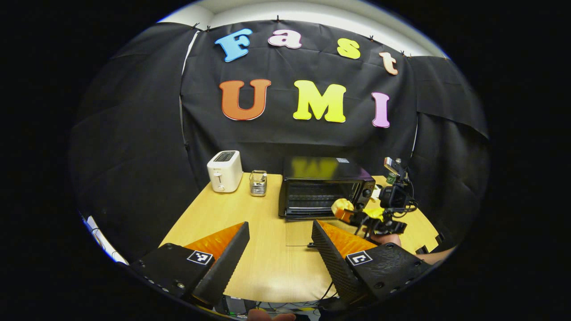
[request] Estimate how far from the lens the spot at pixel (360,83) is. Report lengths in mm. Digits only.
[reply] 668
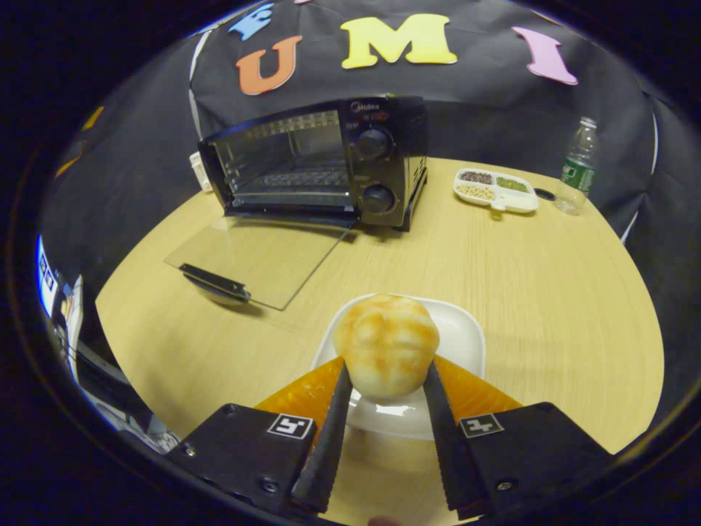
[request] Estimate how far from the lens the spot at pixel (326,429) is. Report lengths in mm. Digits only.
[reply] 67
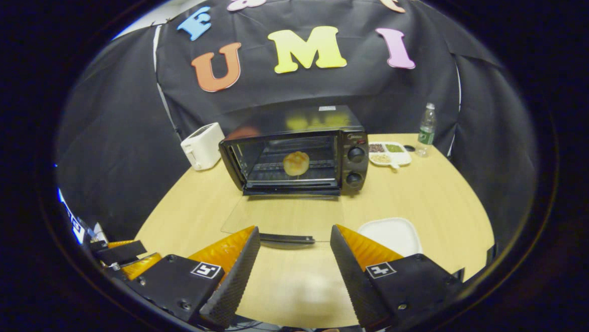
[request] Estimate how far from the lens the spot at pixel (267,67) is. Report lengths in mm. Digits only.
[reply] 641
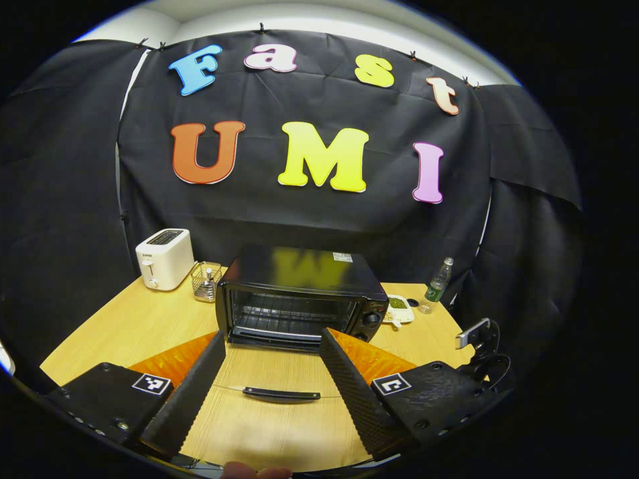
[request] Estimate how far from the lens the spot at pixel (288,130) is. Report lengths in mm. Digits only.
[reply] 668
